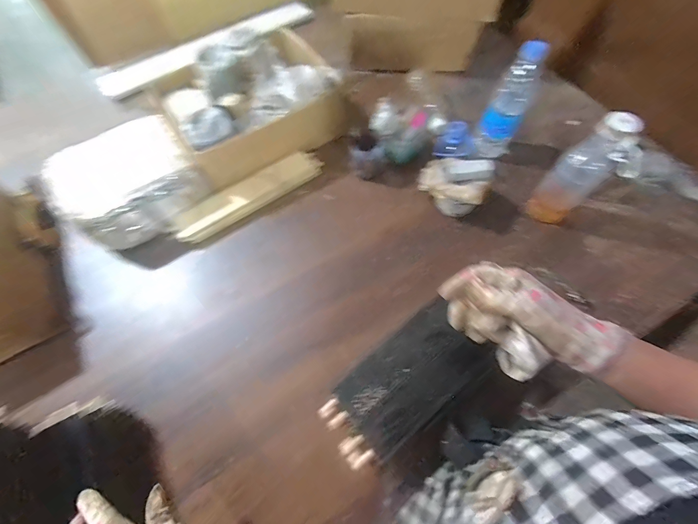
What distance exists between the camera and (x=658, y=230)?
592 millimetres

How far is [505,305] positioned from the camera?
1.009 feet

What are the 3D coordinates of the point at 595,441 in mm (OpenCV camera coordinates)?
(183, 133, 234)

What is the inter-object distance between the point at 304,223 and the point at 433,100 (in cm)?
41.5

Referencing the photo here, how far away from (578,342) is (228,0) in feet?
4.86

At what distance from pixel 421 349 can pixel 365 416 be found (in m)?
0.11

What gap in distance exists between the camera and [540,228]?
1.896 feet

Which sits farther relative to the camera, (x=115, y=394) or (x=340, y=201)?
(x=340, y=201)

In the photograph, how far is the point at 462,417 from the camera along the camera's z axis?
386mm

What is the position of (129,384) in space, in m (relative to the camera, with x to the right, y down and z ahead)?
(-0.344, 0.192, 0.493)

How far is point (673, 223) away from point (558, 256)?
229 mm

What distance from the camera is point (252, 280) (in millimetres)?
610

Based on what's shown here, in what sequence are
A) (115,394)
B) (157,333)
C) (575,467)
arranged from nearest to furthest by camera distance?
(575,467) → (115,394) → (157,333)

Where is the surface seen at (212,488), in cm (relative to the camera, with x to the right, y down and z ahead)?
(-18.8, 31.2, 43.2)

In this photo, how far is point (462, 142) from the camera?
59.1 centimetres

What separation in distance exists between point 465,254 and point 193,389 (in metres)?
0.52

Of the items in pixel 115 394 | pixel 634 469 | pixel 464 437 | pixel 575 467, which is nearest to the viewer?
pixel 634 469

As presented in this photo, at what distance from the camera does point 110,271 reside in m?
0.57

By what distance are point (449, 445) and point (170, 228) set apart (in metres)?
0.58

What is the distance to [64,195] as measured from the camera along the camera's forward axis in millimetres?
541

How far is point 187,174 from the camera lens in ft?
1.85

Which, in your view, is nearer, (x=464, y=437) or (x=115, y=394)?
(x=464, y=437)

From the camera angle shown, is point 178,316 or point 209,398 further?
point 178,316
